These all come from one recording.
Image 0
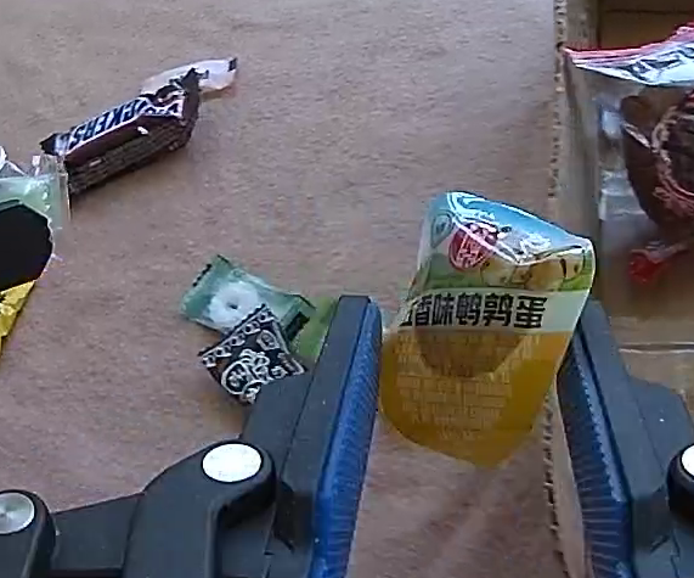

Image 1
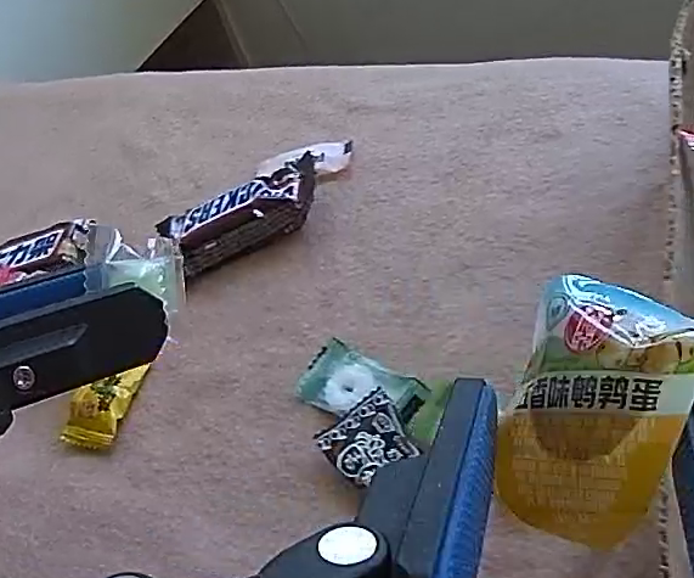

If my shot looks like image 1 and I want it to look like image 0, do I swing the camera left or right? right
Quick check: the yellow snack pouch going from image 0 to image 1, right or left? right
